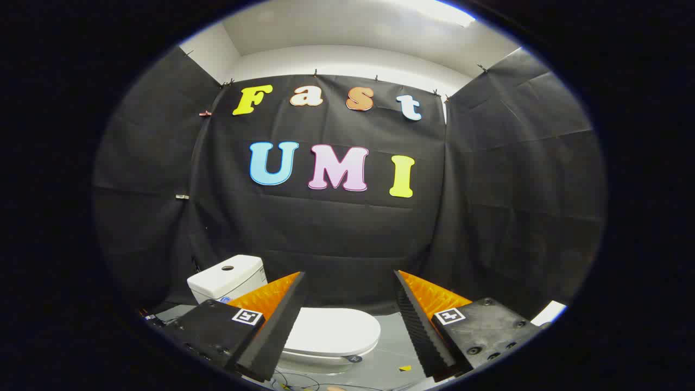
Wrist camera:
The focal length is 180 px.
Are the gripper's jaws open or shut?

The gripper's jaws are open.

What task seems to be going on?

Reaching towards a toilet with a gripper

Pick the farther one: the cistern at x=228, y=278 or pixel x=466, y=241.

pixel x=466, y=241

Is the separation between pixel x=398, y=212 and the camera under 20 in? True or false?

false

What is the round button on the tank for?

It is normally pressed to flush the toilet.

